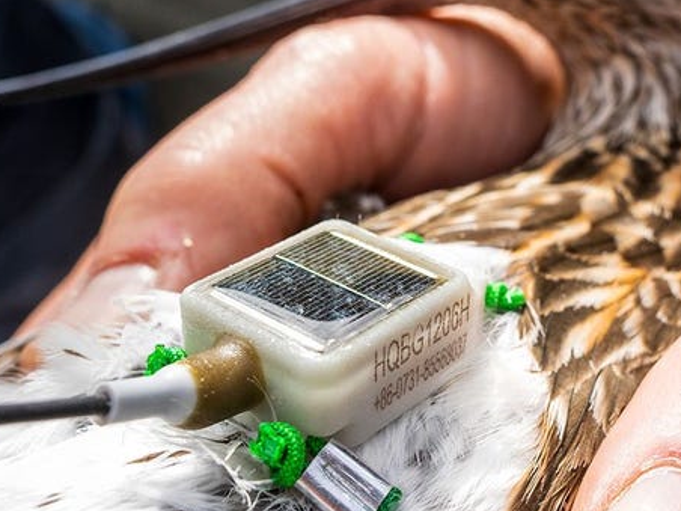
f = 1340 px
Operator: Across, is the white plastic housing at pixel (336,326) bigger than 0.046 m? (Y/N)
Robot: N
